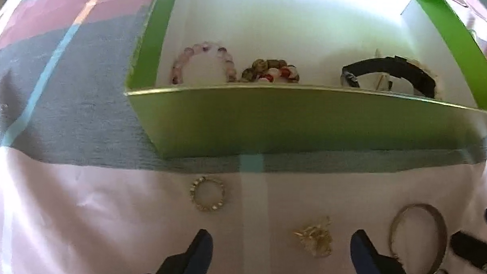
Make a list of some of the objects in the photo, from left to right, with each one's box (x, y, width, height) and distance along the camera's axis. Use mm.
1. small beaded ring: [171, 41, 66, 43], 167 mm
2. small beaded ring: [241, 59, 59, 24], 173 mm
3. black wristband: [341, 56, 95, 43], 164 mm

